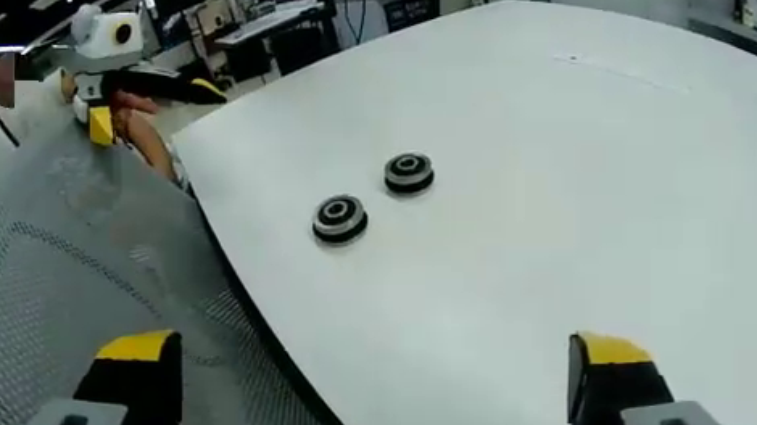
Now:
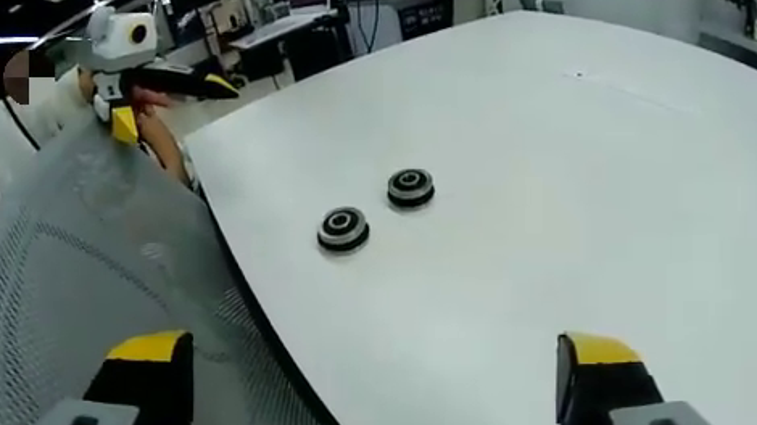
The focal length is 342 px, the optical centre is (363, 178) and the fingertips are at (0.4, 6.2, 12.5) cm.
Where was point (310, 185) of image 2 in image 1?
[301, 177]
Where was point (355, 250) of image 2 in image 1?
[352, 240]
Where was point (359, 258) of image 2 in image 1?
[358, 248]
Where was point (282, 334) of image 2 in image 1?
[278, 331]
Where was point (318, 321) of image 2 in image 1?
[316, 316]
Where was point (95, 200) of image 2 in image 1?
[81, 203]
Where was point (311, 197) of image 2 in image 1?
[303, 188]
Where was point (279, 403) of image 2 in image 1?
[276, 404]
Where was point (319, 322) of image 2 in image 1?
[317, 318]
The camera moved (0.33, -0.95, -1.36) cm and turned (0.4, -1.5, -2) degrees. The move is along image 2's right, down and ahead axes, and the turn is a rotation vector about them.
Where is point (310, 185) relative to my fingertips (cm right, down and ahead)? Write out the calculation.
In image 1: (301, 177)
Lens distortion: small
With the camera's turn undone = (301, 177) rotated by (-0.4, 1.5, 2) degrees = (310, 177)
Disparity in y = 177 - 185 = -8 px, too small to triangulate
Depth ~ 37.6 cm
Right of the camera ~ -6.0 cm
Down from the camera ~ 0.8 cm
From the fingertips = (right, down, depth) - fingertips = (-6.0, 0.8, 37.6) - (0.4, 6.2, 12.5) = (-6.4, -5.4, 25.1) cm
Between the fingers? no
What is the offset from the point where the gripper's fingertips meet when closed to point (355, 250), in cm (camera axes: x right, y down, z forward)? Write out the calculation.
In image 1: (352, 240)
Lens distortion: small
With the camera's turn undone = (352, 240) rotated by (-0.4, 1.5, 2) degrees = (359, 242)
Disparity in y = 242 - 250 = -8 px, too small to triangulate
Depth ~ 28.2 cm
Right of the camera = (x - centre x) * depth / focal length = (355 - 363) * 28.2 / 342 = -0.7 cm
Down from the camera = (y - centre y) * depth / focal length = (250 - 178) * 28.2 / 342 = 5.9 cm
From the fingertips = (right, down, depth) - fingertips = (-0.7, 5.9, 28.2) - (0.4, 6.2, 12.5) = (-1.1, -0.3, 15.7) cm
Between the fingers? no
